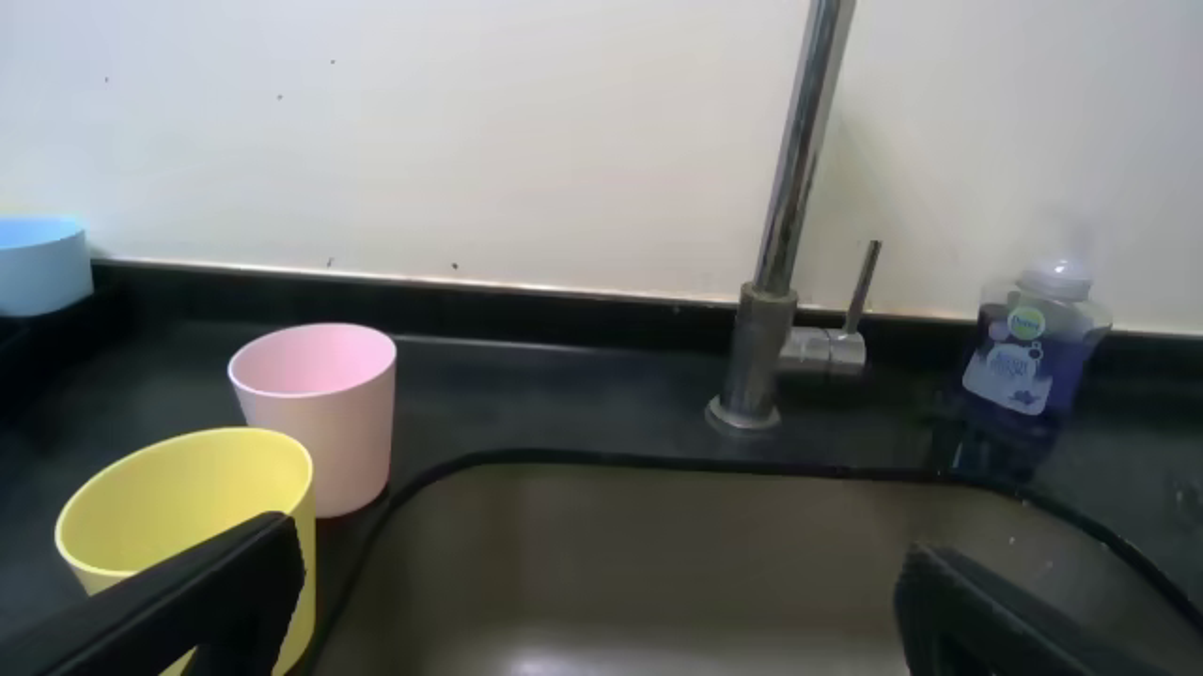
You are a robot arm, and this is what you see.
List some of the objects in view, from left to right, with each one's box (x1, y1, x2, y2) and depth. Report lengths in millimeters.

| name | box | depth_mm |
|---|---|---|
| yellow cup | [55, 428, 316, 674] | 233 |
| pink cup | [227, 323, 397, 516] | 334 |
| metal sink | [316, 464, 1203, 676] | 402 |
| metal faucet | [707, 0, 880, 430] | 397 |

